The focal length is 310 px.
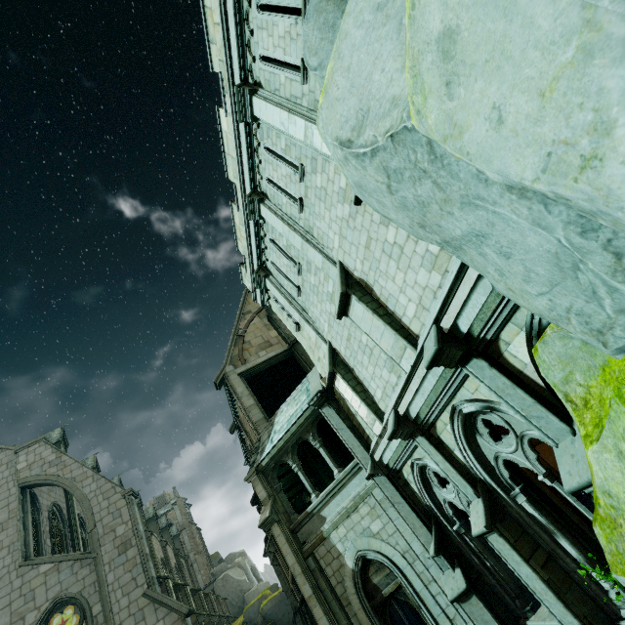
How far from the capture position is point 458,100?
1.73 meters

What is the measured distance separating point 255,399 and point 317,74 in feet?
47.4

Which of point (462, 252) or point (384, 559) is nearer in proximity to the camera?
point (462, 252)

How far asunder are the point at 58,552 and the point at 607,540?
2738cm

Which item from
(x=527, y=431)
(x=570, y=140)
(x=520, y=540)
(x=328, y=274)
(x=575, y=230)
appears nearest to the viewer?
(x=570, y=140)

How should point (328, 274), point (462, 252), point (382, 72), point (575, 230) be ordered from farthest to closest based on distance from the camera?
point (328, 274) > point (462, 252) > point (382, 72) > point (575, 230)

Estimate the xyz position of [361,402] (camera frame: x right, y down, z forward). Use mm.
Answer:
(1487, 2724, 9422)

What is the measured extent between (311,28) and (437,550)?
1204cm

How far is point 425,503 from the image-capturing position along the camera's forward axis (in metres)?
9.32

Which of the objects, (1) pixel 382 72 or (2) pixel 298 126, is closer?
(1) pixel 382 72

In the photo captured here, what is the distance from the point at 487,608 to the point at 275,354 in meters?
13.4

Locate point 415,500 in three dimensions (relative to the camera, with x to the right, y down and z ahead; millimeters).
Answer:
(3147, 5743, 9547)

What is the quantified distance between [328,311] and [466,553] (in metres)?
7.79

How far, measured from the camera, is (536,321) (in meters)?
4.63

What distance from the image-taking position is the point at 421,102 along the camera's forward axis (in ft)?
6.72

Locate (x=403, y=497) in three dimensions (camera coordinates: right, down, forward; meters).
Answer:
(2.77, 5.62, 9.49)

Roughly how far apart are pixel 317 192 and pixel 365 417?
674 centimetres

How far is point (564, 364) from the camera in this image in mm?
4066

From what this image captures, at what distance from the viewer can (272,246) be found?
12.2 metres

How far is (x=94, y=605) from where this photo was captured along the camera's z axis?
1412cm

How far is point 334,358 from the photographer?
10.5m

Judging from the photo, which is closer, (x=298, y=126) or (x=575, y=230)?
(x=575, y=230)

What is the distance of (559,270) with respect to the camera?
300cm
